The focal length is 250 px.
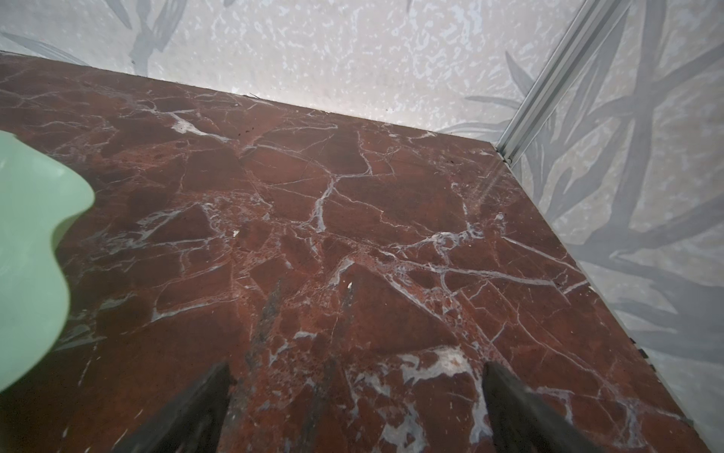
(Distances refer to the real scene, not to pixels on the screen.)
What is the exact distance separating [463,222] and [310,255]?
6.79 inches

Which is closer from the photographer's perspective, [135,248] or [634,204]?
[135,248]

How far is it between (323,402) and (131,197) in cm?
21.4

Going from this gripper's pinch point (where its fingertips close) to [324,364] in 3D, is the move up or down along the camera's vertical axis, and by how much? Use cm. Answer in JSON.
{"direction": "down", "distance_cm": 3.0}

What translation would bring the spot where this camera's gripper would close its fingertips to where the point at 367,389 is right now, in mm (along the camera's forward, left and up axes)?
(62, -10, -42)

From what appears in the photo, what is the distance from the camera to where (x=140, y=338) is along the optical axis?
149mm

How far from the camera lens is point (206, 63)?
1.219 ft

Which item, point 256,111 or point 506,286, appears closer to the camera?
point 506,286

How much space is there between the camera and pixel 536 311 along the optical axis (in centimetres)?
22.0

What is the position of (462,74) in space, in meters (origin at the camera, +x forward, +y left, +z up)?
(0.395, -0.170, 0.223)

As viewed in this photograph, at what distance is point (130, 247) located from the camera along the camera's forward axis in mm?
183

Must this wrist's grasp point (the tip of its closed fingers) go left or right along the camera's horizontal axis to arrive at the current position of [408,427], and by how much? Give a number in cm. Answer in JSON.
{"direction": "right", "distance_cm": 3.3}

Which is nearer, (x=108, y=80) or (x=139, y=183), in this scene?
(x=139, y=183)

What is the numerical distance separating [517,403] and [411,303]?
128 mm

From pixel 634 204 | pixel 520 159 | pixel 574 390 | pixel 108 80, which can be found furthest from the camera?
pixel 520 159

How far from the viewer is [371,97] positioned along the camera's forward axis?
41.3 cm

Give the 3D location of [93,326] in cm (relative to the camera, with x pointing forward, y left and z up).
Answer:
(14.8, 15.1, -5.4)

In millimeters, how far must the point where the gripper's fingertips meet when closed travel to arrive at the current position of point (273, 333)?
89

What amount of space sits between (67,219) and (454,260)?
0.259 meters

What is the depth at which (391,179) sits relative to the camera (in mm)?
302

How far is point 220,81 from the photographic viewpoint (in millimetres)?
388

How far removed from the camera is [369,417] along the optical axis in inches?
5.79

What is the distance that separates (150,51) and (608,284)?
66.6 cm

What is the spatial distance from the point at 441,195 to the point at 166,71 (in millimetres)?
426

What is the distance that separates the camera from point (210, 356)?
0.495 ft

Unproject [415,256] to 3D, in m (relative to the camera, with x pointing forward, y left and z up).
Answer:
(0.232, -0.057, -0.025)

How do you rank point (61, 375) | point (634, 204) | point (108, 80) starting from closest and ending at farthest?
point (61, 375) < point (634, 204) < point (108, 80)
